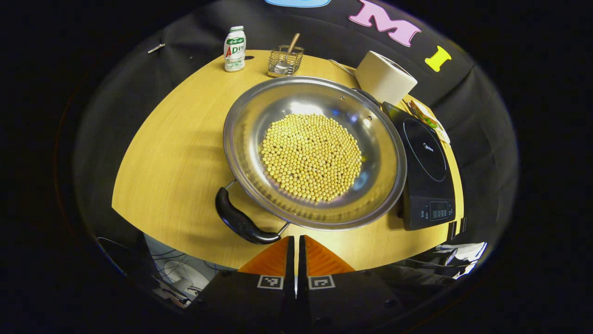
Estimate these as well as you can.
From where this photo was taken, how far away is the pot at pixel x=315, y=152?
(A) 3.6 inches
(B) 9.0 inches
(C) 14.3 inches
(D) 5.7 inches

(B) 9.0 inches

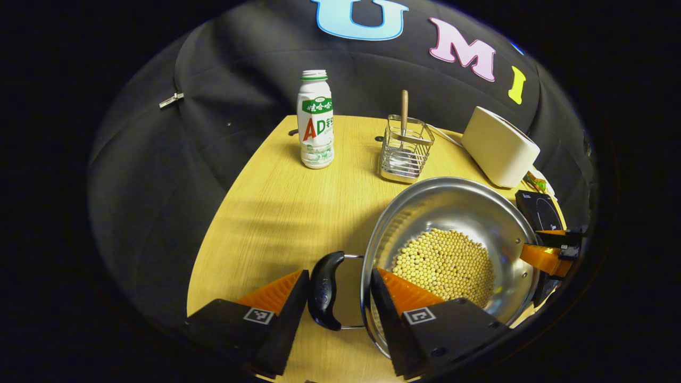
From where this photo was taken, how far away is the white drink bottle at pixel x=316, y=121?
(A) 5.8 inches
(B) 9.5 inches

(B) 9.5 inches

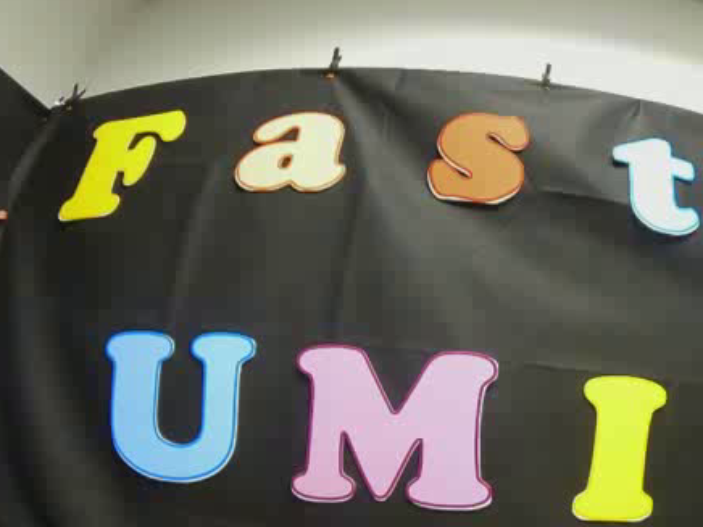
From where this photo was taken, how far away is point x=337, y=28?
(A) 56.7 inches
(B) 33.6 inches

(A) 56.7 inches

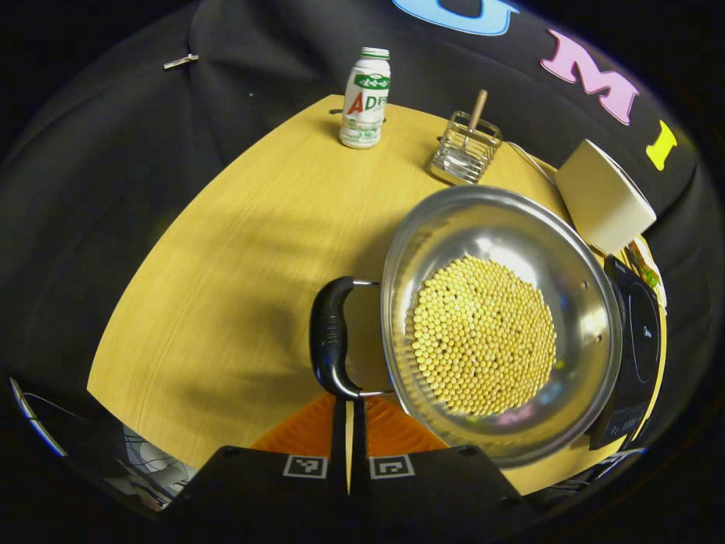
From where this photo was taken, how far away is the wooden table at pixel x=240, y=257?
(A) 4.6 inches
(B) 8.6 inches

(B) 8.6 inches

